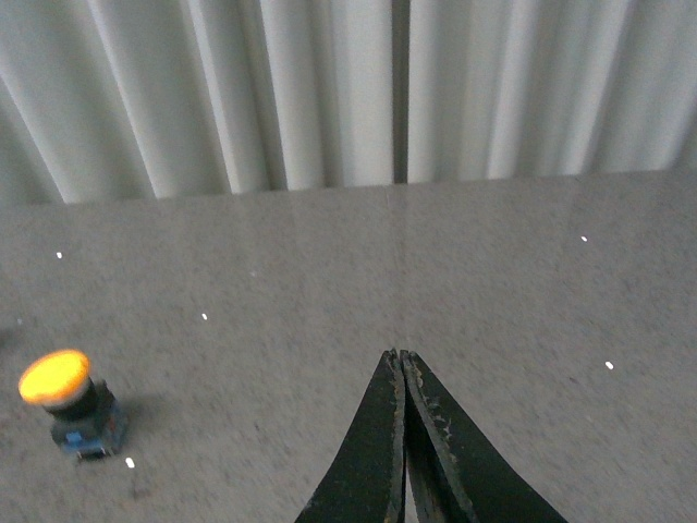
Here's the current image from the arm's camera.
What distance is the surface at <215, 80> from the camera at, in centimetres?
54.2 centimetres
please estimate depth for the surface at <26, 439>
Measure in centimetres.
31.5 centimetres
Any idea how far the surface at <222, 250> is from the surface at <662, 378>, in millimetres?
442 millimetres
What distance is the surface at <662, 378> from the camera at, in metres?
0.339 metres
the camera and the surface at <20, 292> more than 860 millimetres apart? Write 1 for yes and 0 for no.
0
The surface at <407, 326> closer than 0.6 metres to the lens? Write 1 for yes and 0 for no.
1
